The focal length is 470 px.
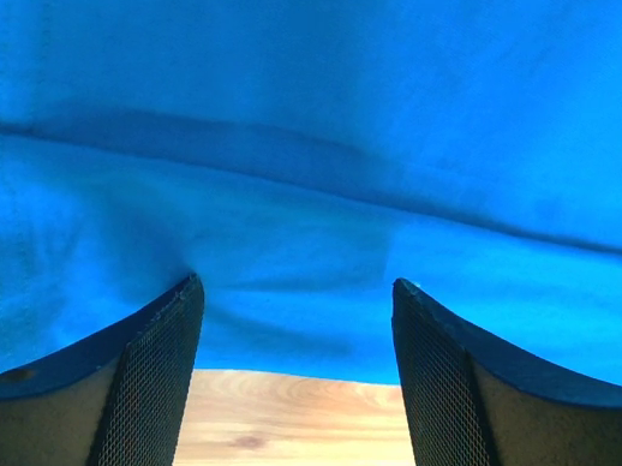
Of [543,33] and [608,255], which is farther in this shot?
[608,255]

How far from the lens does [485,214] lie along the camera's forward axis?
5.91 inches

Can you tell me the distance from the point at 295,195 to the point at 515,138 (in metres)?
0.065

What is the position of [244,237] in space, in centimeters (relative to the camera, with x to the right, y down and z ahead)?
(-2.0, 0.1, 13.7)

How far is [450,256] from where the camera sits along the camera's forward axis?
0.158m

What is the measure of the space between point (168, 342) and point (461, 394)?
0.220 ft

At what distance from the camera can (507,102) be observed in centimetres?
12.6

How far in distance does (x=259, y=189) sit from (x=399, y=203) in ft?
0.140

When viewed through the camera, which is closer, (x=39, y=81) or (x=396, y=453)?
(x=39, y=81)

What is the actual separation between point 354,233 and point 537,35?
0.232 ft

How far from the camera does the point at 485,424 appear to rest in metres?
0.077

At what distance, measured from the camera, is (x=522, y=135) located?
134mm

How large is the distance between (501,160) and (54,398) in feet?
0.413

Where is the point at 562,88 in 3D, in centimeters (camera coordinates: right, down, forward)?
(6.8, -3.9, 12.7)

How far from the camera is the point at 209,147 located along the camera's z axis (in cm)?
11.7

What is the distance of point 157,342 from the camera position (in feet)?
0.342

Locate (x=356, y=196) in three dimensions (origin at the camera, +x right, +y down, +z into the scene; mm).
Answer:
(13, -11, 136)

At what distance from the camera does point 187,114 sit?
0.110 metres

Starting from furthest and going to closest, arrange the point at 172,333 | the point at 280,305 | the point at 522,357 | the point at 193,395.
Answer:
the point at 193,395, the point at 280,305, the point at 172,333, the point at 522,357

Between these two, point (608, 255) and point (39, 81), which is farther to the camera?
point (608, 255)

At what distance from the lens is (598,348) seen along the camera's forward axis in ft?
0.674

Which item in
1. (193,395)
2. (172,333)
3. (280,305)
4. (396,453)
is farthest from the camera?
(396,453)

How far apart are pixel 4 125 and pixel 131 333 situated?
0.056 meters
